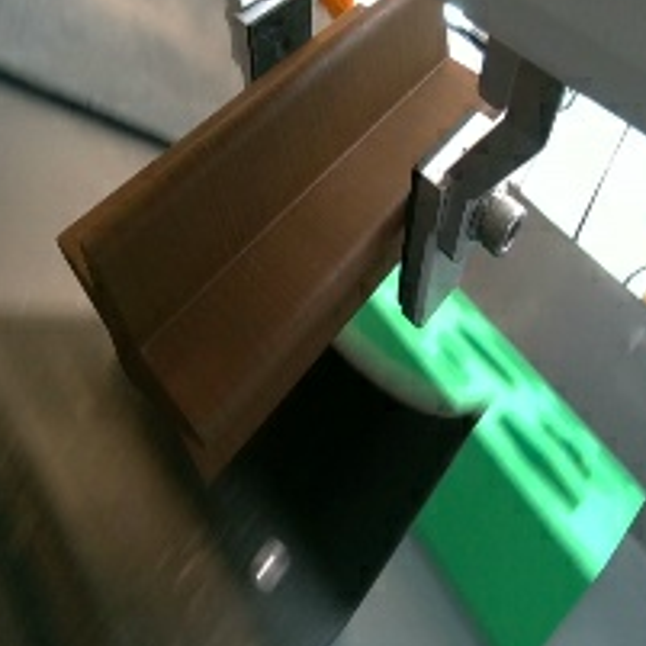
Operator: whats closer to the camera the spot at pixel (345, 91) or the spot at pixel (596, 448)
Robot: the spot at pixel (345, 91)
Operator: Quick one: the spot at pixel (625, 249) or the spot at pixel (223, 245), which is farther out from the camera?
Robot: the spot at pixel (625, 249)
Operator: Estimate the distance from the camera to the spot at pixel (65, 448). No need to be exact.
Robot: 137 mm
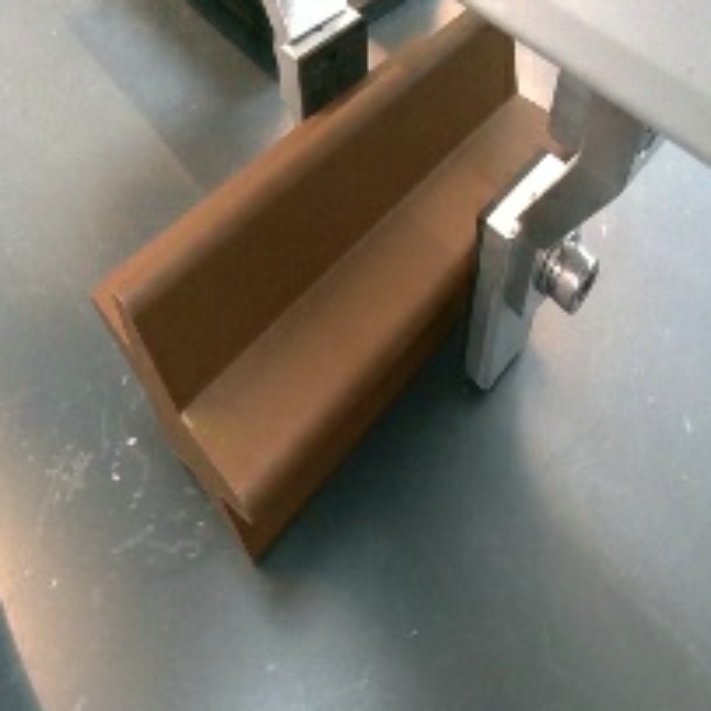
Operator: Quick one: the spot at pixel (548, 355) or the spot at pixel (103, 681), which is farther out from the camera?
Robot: the spot at pixel (548, 355)
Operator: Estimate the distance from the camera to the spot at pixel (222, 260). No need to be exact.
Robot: 115 mm
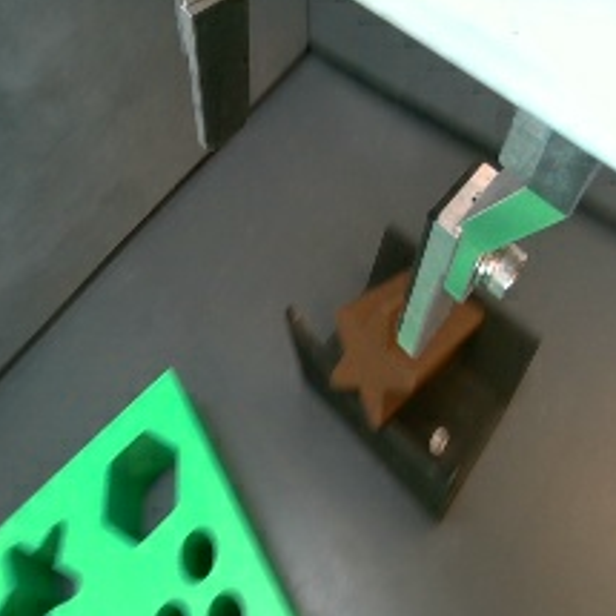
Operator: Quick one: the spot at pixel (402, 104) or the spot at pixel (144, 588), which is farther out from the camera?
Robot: the spot at pixel (402, 104)
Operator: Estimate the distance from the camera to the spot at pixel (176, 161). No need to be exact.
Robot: 439 mm
